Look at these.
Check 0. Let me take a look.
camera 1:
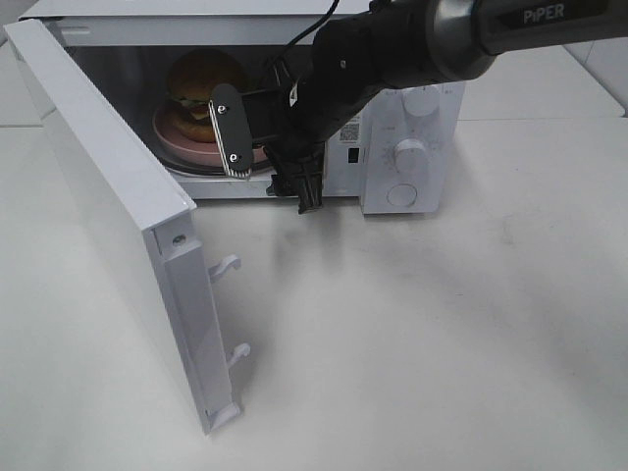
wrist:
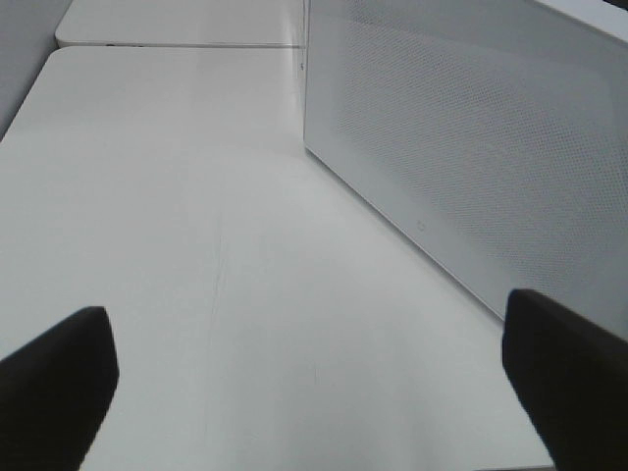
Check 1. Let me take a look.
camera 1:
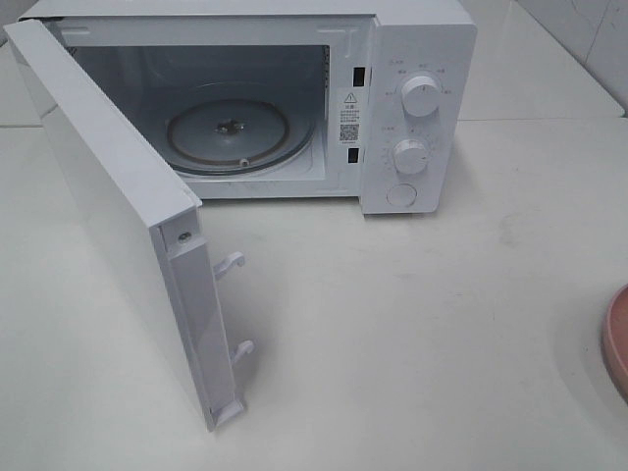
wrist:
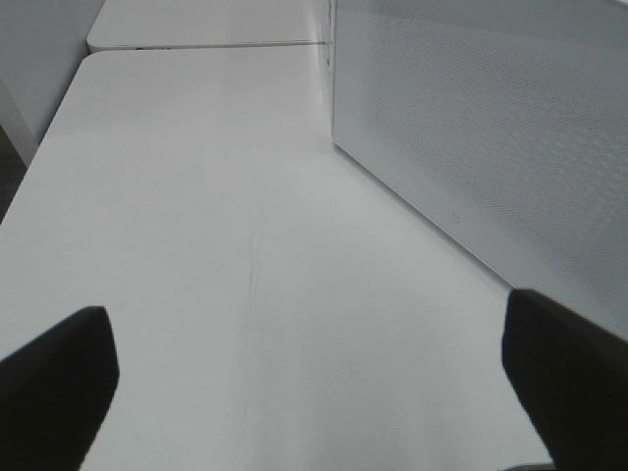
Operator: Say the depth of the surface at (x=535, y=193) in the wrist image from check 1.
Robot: 14.2 inches
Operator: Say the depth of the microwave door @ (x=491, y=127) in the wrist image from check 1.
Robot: 14.5 inches
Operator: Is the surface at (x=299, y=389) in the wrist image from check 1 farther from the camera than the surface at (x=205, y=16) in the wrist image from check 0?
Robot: no
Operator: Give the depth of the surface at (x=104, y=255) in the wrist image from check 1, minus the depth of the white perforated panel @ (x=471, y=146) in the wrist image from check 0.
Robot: 4.5 inches
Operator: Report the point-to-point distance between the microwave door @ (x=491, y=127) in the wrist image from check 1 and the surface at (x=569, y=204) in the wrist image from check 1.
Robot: 3.1 inches
